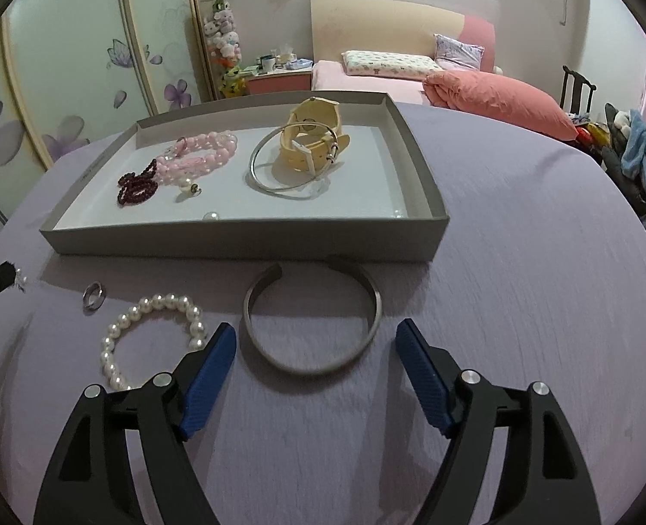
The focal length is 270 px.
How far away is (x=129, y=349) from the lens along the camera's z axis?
0.118 metres

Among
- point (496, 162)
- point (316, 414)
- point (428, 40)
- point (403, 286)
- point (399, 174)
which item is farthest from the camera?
point (428, 40)

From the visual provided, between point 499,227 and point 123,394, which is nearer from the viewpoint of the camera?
point 123,394

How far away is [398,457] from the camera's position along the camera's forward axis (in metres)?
0.088

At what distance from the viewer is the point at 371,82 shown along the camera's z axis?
1249 mm

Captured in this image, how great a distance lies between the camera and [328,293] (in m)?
0.140

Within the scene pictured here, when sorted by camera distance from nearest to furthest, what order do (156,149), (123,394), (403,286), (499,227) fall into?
(123,394)
(403,286)
(499,227)
(156,149)

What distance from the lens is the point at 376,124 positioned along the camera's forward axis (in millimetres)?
254

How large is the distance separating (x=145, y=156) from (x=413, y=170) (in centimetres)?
29.7

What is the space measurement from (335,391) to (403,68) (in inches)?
70.58

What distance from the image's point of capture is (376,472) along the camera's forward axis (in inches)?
3.35

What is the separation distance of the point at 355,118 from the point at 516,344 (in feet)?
0.847

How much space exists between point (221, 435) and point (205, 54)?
233.3cm

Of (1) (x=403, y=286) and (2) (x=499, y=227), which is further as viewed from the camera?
(2) (x=499, y=227)

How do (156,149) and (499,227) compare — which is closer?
(499,227)

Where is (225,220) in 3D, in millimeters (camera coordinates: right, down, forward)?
(-48, -21, 124)

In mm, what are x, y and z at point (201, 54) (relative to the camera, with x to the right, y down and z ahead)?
(-947, -1628, 1450)

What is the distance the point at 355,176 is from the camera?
0.198m

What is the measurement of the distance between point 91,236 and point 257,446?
0.575 feet

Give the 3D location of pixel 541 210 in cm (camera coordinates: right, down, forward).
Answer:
(20.1, -4.6, 17.9)

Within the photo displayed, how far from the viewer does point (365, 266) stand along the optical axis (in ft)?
0.487

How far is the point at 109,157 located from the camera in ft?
0.736

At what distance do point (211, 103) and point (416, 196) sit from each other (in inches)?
10.18
